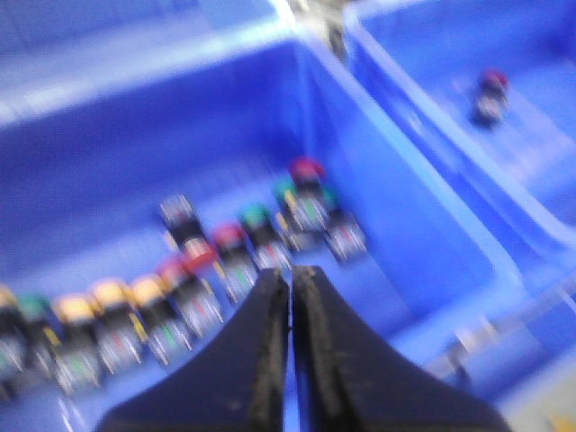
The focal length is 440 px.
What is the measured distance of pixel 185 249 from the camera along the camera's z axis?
0.46 m

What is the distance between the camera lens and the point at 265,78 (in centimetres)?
47.6

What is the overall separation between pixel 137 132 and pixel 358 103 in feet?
0.73

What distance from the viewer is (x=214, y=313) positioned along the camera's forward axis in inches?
16.67

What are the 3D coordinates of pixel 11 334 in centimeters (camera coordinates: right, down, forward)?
(-23.2, 11.6, 37.2)

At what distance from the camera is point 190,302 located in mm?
426

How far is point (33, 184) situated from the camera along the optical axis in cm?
43.5

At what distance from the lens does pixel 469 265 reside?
0.34 meters

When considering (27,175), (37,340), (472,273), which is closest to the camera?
(472,273)

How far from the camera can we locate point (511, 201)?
342 millimetres

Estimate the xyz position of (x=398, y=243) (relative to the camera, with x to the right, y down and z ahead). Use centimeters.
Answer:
(10.4, 4.5, 42.2)

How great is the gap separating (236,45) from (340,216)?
209 mm

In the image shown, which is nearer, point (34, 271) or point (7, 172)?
point (7, 172)

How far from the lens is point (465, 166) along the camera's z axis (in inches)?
14.60

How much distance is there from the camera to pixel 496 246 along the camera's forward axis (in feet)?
1.04

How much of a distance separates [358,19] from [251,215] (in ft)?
0.79

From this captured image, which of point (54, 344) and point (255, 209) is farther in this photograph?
point (255, 209)

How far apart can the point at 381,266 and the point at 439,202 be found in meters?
0.15

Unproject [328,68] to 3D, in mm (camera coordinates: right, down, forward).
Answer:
(37, -121, 420)

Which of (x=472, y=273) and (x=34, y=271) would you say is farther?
(x=34, y=271)

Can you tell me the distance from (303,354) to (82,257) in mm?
432

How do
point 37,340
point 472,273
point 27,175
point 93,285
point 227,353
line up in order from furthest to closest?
1. point 93,285
2. point 27,175
3. point 37,340
4. point 472,273
5. point 227,353

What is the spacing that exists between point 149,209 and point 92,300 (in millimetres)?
126
